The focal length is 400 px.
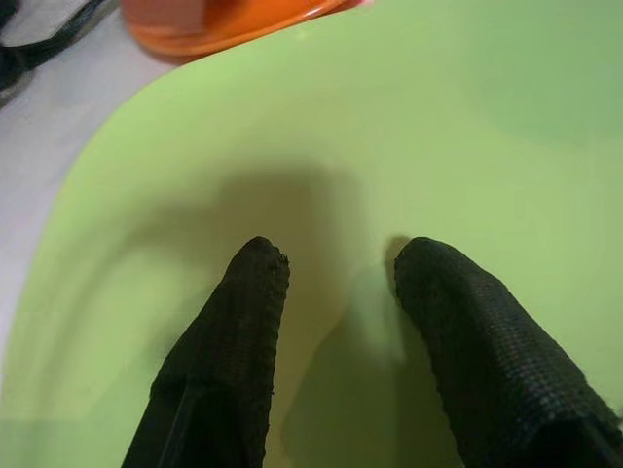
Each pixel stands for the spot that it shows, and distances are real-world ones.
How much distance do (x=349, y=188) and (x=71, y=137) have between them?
0.199m

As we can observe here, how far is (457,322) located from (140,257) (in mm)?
107

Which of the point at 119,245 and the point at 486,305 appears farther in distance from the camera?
the point at 119,245

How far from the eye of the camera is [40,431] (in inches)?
4.50

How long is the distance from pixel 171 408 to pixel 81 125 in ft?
0.778

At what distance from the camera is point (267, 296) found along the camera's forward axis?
7.9 cm

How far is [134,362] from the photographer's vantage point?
11.5 centimetres

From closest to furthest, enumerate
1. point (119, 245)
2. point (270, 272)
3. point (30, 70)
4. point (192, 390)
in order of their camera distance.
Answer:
point (192, 390) < point (270, 272) < point (119, 245) < point (30, 70)

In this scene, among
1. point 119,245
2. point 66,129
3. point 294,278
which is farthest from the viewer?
point 66,129

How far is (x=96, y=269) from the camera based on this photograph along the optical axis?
0.138 m

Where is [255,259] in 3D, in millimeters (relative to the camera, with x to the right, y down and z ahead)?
(-13, 5, 87)

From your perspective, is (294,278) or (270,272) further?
(294,278)

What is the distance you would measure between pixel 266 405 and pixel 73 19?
370 mm

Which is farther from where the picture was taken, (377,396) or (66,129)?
(66,129)

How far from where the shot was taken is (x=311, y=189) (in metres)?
0.127

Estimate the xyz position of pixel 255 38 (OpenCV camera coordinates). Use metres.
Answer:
(-0.029, -0.098, 0.188)

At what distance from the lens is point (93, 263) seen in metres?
0.140

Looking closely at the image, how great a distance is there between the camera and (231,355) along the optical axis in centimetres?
6.3

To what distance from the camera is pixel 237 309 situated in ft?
0.232

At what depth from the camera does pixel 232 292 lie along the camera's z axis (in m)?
0.075

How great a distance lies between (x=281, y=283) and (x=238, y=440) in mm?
37

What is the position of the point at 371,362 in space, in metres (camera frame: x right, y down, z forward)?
(0.014, 0.030, 0.096)

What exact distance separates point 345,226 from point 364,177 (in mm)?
18
